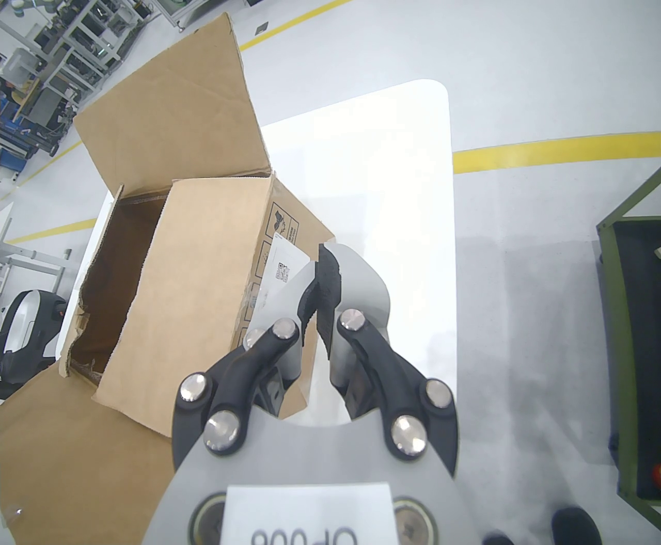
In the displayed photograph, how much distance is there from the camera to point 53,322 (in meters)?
1.76

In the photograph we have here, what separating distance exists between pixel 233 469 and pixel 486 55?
1.54 m

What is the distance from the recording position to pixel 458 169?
2.995 ft

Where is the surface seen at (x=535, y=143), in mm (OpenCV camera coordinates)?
(772, -434, 812)

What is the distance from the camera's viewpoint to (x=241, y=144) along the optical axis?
227 millimetres

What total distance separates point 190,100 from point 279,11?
2492 millimetres

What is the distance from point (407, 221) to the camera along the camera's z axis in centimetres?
32.2

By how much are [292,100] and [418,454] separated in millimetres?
1735

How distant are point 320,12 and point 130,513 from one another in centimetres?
241.0

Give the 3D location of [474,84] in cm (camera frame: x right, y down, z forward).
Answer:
(65.7, -76.7, 97.4)

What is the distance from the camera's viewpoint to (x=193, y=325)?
0.21 metres

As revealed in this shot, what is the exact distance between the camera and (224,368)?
0.08m

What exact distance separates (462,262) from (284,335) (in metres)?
0.90

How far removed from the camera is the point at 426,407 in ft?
0.21

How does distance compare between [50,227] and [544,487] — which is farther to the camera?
[50,227]

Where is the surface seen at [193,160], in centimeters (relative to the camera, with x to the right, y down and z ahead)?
(-13.6, -11.3, 26.3)

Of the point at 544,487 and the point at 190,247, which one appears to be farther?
the point at 544,487

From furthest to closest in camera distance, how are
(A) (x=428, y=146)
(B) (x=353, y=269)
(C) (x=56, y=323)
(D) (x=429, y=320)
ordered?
1. (C) (x=56, y=323)
2. (A) (x=428, y=146)
3. (D) (x=429, y=320)
4. (B) (x=353, y=269)

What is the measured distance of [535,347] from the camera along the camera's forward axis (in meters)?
0.68

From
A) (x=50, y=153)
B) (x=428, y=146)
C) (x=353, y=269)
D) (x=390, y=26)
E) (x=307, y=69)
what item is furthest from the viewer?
(x=50, y=153)

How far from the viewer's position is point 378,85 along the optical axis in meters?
1.19

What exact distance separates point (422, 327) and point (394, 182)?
0.657ft
